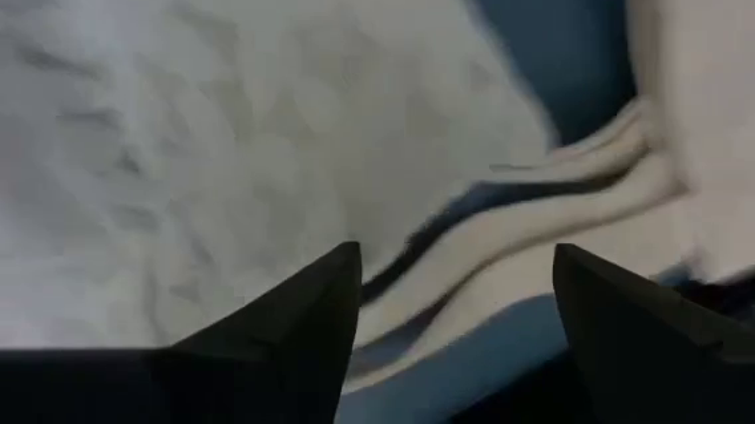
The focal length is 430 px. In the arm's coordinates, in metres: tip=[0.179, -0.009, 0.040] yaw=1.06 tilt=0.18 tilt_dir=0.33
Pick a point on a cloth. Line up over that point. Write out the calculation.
Cloth: at (258, 89)
Going straight down, the gripper lands at: (438, 178)
Gap right in the image: about -0.055 m
Gap up in the image: about 0.035 m
Image right, in the arm's axes = (cos(yaw), sin(yaw)) = (cos(1.06), sin(1.06)) = (0.489, 0.872)
Image up, in the arm's axes = (-sin(yaw), cos(yaw)) = (-0.872, 0.489)
Move = gap right * image right + gap up * image up = -0.055 * (0.489, 0.872) + 0.035 * (-0.872, 0.489) = (-0.057, -0.031) m
New position = tip + move = (0.179, -0.009) + (-0.057, -0.031) = (0.122, -0.040) m
Distance to move = sqrt((-0.057)^2 + (-0.031)^2) = 0.065 m
Lined up already (within 0.02 m)? 0.065 >= 0.02, so no
